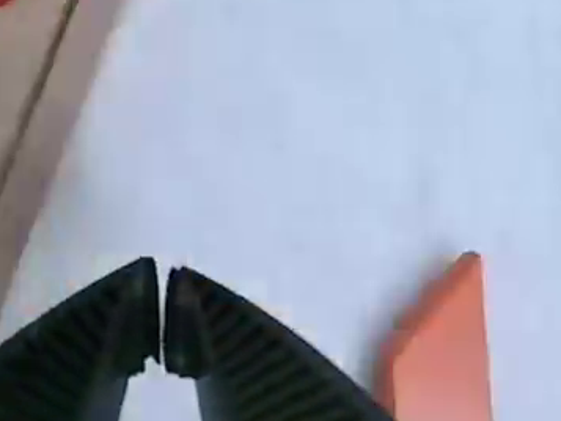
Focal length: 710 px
What's the camera's distance to the point at (263,131) in mm? roughly 191 millimetres
How far back from the lens is the point at (110,156) in mm? roughly 181 millimetres
What is the distance between the camera and the point at (7,228) in mm? roughly 173 millimetres
Would you say the point at (513,173) lies more than 100 millimetres from where the camera is? yes
